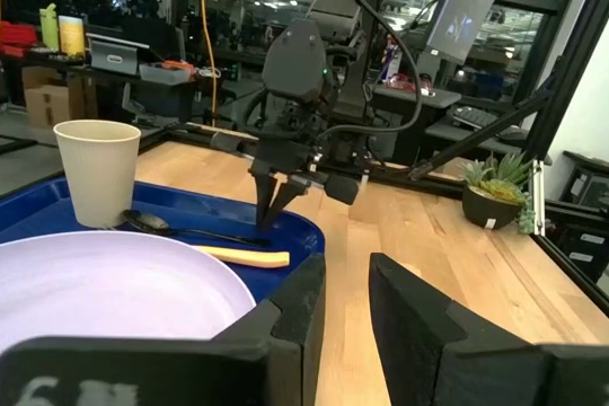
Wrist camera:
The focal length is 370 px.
Operator: alignment move for the plate at (84, 293), in centimetres?
Robot: Left: 21.3 centimetres; down: 12.7 centimetres.
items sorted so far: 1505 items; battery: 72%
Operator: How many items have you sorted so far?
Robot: 1505 items
Operator: Robot, how far forward along the gripper's pointing direction is the plate at (84, 293) from your fingertips, in centimetres?
Robot: Around 17.8 centimetres.
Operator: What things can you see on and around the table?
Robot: A blue tray with a cup, a pale plate and utensils, a potted succulent, and a black robot arm.
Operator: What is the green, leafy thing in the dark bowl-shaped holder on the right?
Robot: A succulent plant
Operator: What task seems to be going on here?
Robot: Handling dishes and utensils on a tray
